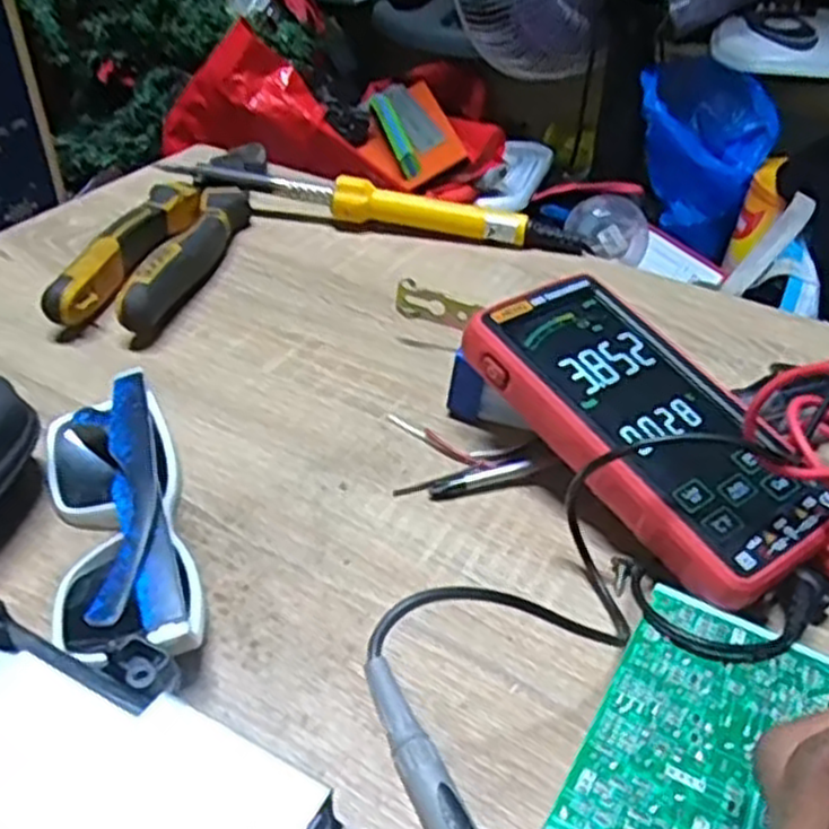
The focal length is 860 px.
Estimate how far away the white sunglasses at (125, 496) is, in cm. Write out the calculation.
Opposite edges: (140, 369), (149, 643)
Physical size across the view: about 9.9 cm
Size in the image = sqrt((149 - 140)^2 + (643 - 369)^2) = 274 px
Depth = focal length * physical size / size in the image = 860 * 9.9 / 274 = 31.1 cm
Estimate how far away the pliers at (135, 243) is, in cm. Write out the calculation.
Opposite edges: (47, 319), (254, 142)
Physical size across the view: about 16.1 cm
Size in the image = sqrt((254 - 47)^2 + (319 - 142)^2) = 272 px
Depth = focal length * physical size / size in the image = 860 * 16.1 / 272 = 50.9 cm
